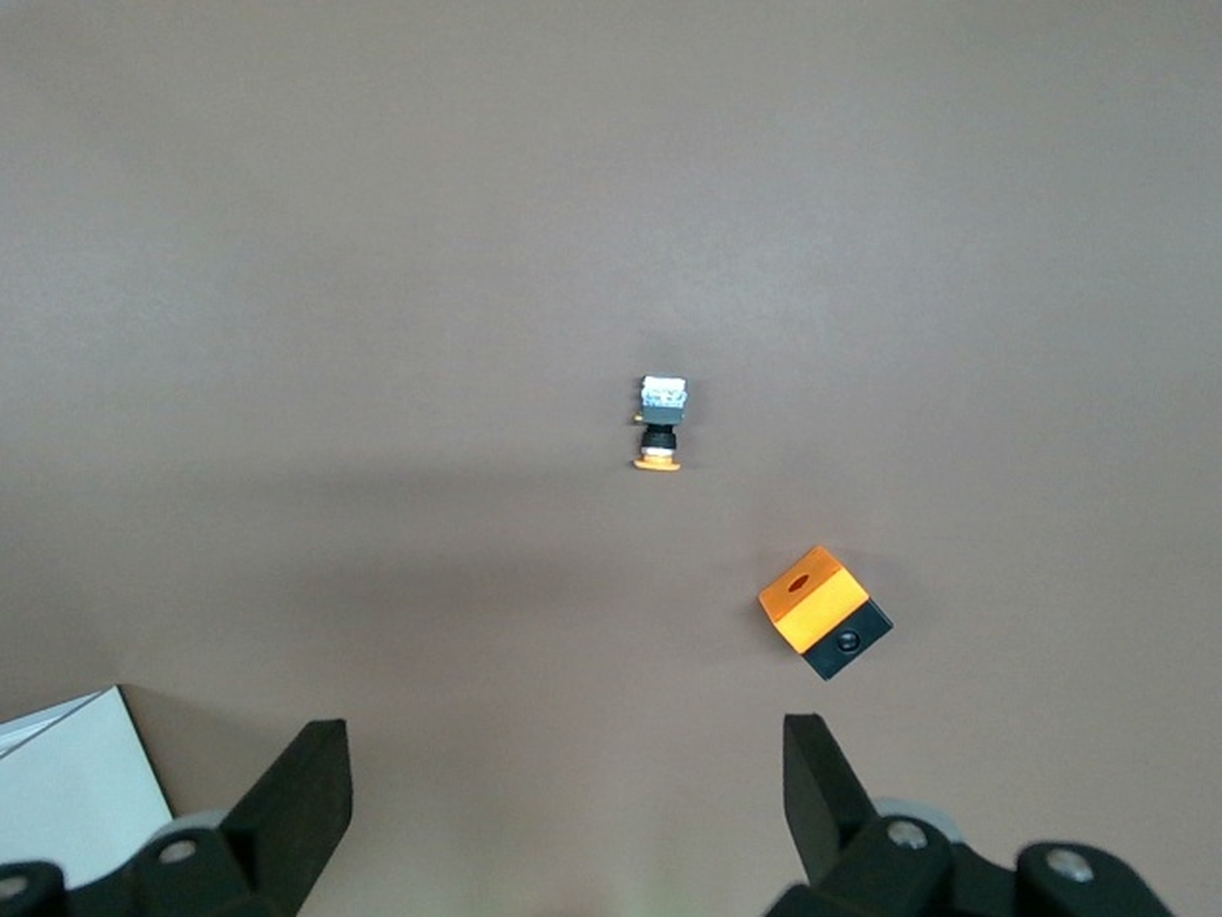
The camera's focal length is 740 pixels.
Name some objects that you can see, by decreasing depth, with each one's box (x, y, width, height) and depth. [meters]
- small toy figure: [634, 376, 53, 96]; 0.606 m
- white box: [0, 688, 172, 200]; 0.592 m
- orange and black block: [758, 546, 136, 134]; 0.578 m

